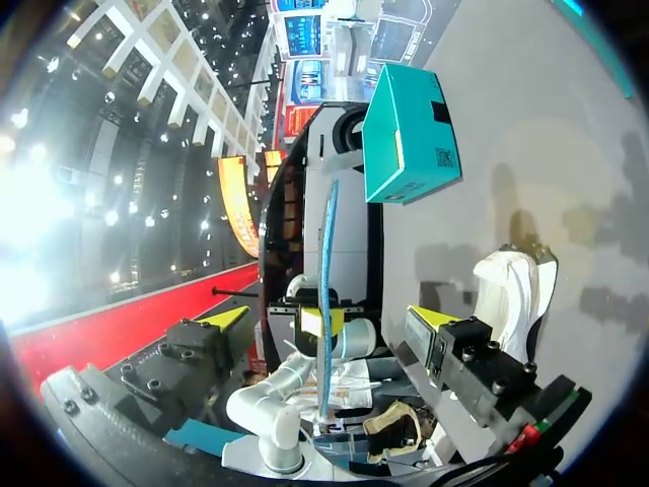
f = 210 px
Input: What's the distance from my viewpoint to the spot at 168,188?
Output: about 4.76 m
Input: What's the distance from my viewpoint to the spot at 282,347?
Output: about 2.63 m
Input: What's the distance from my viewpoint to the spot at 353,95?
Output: about 5.53 m
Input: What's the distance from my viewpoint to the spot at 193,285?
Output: about 5.46 m
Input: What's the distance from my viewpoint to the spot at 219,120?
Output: about 6.23 m
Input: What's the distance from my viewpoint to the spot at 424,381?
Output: about 0.48 m
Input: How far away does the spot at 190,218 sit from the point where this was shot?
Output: about 5.62 m
